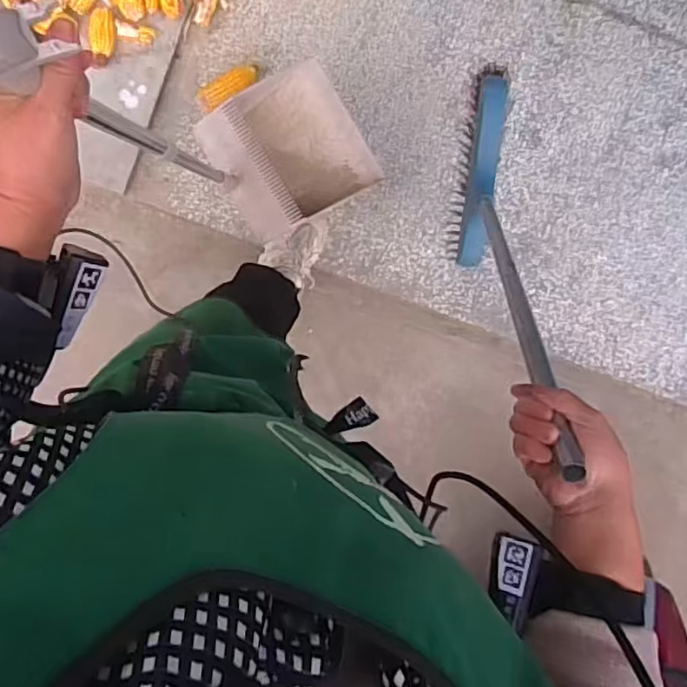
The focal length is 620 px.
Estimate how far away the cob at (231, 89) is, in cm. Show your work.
Opposite edges: (199, 105), (258, 67)
Physical size ~ 14.1 cm
Size in the image = sqrt((258 - 199)**2 + (105 - 67)**2) = 70 px
Distance = focal length * physical size / size in the image = 620 * 14.1 / 70 = 124.9 cm
